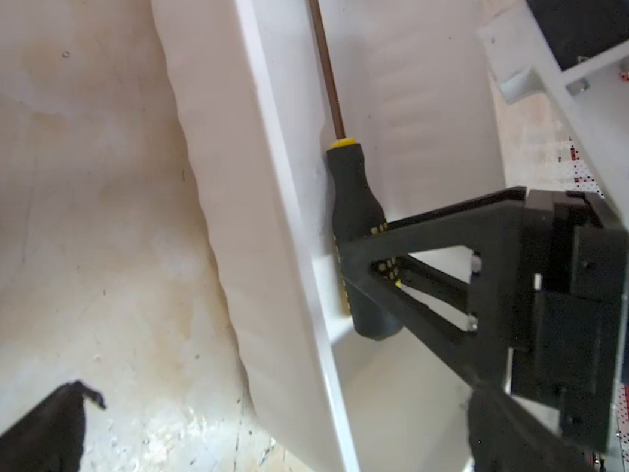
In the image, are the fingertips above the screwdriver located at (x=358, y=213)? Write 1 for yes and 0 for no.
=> 0
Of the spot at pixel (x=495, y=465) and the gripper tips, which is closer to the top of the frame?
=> the gripper tips
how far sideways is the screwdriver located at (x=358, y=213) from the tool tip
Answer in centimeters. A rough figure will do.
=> right: 4
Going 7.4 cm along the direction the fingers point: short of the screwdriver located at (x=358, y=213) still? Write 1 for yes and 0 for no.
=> 1
